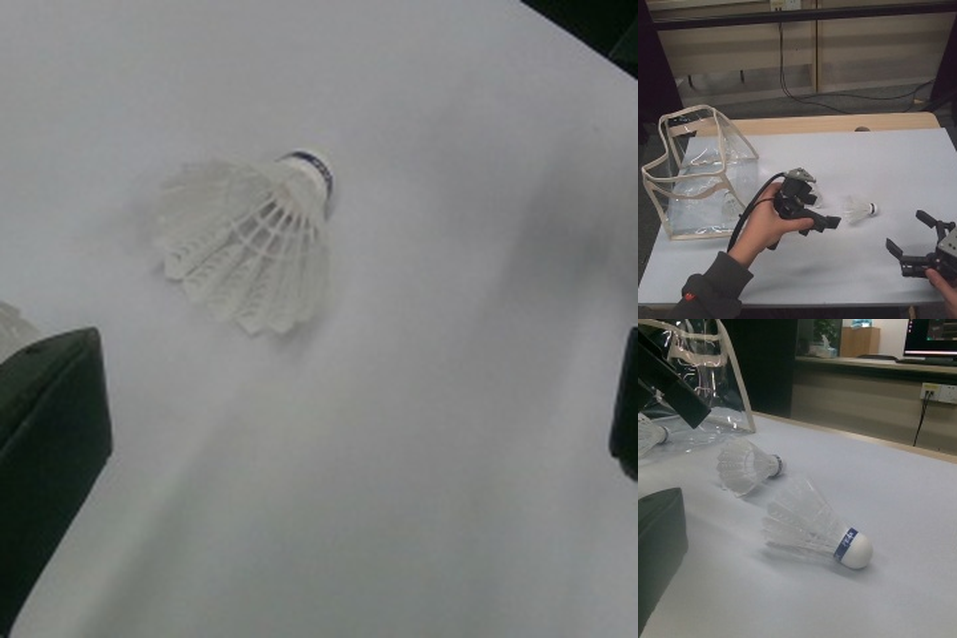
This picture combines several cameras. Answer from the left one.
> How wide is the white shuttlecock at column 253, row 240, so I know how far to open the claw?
about 70 mm
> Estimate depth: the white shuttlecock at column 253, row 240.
about 230 mm
